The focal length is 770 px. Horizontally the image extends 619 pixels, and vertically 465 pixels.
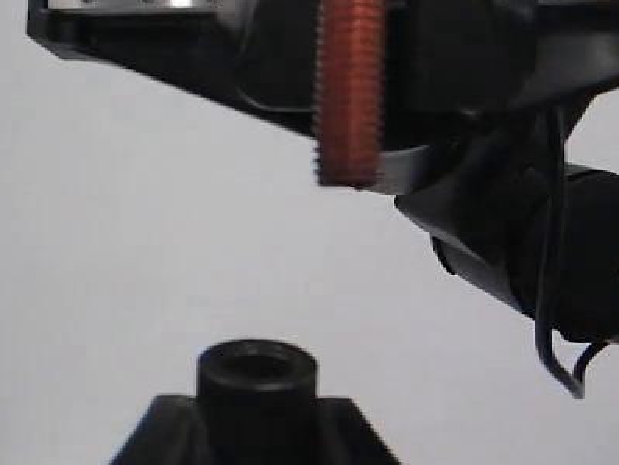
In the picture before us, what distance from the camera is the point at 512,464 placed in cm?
71.3

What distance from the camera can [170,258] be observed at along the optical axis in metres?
0.72

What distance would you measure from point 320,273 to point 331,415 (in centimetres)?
59.7

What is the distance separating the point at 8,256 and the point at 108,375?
155 mm

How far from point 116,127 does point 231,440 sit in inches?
25.03

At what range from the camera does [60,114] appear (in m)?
0.70

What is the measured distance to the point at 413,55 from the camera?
14.3cm

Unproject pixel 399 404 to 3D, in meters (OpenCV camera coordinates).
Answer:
(0.082, 0.159, 0.721)

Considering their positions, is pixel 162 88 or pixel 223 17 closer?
pixel 223 17

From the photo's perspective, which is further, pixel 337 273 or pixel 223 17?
pixel 337 273

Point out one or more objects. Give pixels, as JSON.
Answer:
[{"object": "rusty bolt", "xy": [348, 69]}]

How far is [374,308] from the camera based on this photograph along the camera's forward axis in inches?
27.67

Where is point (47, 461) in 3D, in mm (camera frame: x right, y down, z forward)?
(-276, 241, 793)

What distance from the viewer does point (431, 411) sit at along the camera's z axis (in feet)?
2.35

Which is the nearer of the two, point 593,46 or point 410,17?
point 410,17

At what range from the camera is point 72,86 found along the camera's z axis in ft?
2.29

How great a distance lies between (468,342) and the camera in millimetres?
695

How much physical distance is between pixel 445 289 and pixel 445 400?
10.4cm
